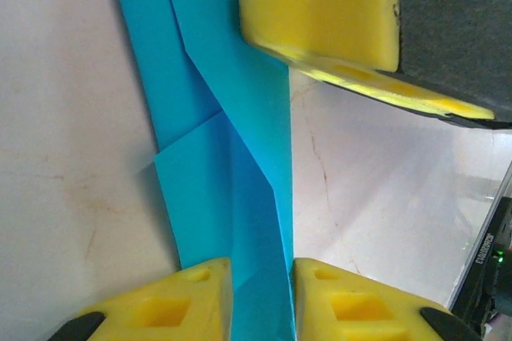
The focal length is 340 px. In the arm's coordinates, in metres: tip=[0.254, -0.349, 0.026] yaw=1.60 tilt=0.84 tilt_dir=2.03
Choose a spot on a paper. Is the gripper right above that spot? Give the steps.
Paper: at (229, 167)
Spot straight below the gripper: (259, 274)
Gap right in the picture: about -0.005 m
Gap up in the picture: about 0.030 m
Picture right, in the arm's axes = (cos(yaw), sin(yaw)) = (cos(1.60), sin(1.60)) = (-0.029, 1.000)
Picture up, in the arm's axes = (-sin(yaw), cos(yaw)) = (-1.000, -0.029)
Move = gap right * picture right + gap up * picture up = -0.005 * (-0.029, 1.000) + 0.030 * (-1.000, -0.029) = (-0.030, -0.006) m
Target = tip + move = (0.254, -0.349) + (-0.030, -0.006) = (0.224, -0.355) m
Length of the move = sqrt((-0.030)^2 + (-0.006)^2) = 0.031 m
Lined up (within 0.02 m)? 0.031 >= 0.02, so no
